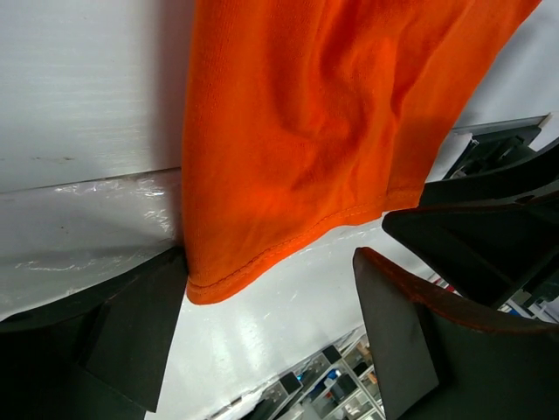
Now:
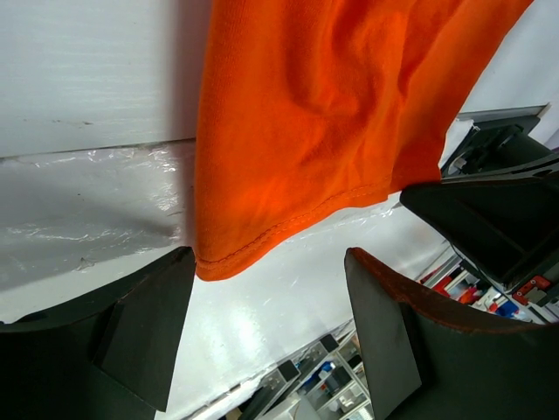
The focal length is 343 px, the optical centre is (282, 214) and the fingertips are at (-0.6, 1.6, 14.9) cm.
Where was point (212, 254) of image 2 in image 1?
[203, 279]
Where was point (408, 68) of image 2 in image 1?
[400, 91]
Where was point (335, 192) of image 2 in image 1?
[329, 212]
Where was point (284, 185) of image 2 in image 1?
[276, 209]
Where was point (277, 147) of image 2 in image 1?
[267, 172]
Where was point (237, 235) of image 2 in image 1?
[228, 260]
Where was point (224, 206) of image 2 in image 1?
[214, 231]
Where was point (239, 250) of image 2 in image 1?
[231, 274]
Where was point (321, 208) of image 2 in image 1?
[316, 229]
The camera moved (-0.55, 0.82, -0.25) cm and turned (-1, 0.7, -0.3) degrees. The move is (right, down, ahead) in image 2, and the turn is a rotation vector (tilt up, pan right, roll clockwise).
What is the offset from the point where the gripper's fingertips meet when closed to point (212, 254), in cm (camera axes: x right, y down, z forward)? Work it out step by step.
Match in image 1: (203, 279)
Lens distortion: small
Corrected for the turn = (203, 279) rotated by (1, -0.7, 0.3) degrees = (199, 273)
Shift in y = 273 - 254 = 19 px
Pixels from centre = 273 - 214 = 59 px
Depth = (focal length * move down - pixels from centre * move ahead) / shift = (343 * 0.82 - 59 * (-0.25)) / 19 = (281.26 - (-14.75)) / 19 = 296.01 / 19 = 15.6 cm
Right of the camera = (x - centre x) * depth / focal length = (212 - 282) * 15.6 / 343 = -3.2 cm
Down from the camera = (y - centre y) * depth / focal length = (254 - 214) * 15.6 / 343 = 1.8 cm
Offset = (right, down, depth) - fingertips = (-3.2, 1.8, 15.6) - (-0.6, 1.6, 14.9) = (-2.6, 0.2, 0.7) cm
Is that point where the fingertips would close? maybe
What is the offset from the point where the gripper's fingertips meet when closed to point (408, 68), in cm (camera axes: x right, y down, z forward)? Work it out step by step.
Match in image 1: (400, 91)
Lens distortion: small
Corrected for the turn = (400, 91) rotated by (1, -0.7, 0.3) degrees = (397, 85)
Shift in y = 85 - 68 = 17 px
Pixels from centre = 85 - 214 = -129 px
Depth = (focal length * move down - pixels from centre * move ahead) / shift = (343 * 0.82 - (-129) * (-0.25)) / 17 = (281.26 - 32.25) / 17 = 249.01 / 17 = 14.6 cm
Right of the camera = (x - centre x) * depth / focal length = (408 - 282) * 14.6 / 343 = 5.4 cm
Down from the camera = (y - centre y) * depth / focal length = (68 - 214) * 14.6 / 343 = -6.2 cm
Offset = (right, down, depth) - fingertips = (5.4, -6.2, 14.6) - (-0.6, 1.6, 14.9) = (6.0, -7.8, -0.3) cm
Is that point where the fingertips would close? no
